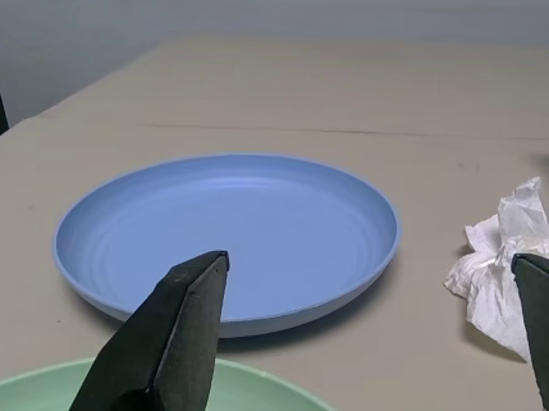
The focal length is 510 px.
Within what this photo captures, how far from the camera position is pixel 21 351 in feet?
0.77

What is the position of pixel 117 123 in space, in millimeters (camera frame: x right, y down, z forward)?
(-164, -86, 548)

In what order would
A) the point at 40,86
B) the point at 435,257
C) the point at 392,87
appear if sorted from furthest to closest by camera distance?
the point at 40,86
the point at 392,87
the point at 435,257

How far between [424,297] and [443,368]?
0.05 m

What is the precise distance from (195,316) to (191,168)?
286 mm

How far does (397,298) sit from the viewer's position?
0.26m

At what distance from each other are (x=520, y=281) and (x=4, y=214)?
34.7cm

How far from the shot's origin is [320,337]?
23.6cm

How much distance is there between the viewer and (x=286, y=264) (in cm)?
28.3

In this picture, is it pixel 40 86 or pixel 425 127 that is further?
pixel 40 86

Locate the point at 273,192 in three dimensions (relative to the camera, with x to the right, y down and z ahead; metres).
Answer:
(0.000, -0.009, 0.361)

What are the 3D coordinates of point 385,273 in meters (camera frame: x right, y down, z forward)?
(0.064, 0.039, 0.282)

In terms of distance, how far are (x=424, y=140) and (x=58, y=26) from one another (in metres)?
1.38

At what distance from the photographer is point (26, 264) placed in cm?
30.0

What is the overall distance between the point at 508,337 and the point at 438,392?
4.5 centimetres

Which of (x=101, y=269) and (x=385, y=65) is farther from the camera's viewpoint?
(x=385, y=65)

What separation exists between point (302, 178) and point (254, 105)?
0.885 feet

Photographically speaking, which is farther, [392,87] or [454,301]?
[392,87]

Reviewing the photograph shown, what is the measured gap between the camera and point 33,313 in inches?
10.19

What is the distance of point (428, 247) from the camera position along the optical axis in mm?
307

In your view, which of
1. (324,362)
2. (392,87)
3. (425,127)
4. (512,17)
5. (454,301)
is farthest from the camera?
(512,17)

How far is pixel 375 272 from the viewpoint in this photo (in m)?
0.24

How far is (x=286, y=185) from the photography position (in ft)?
1.19
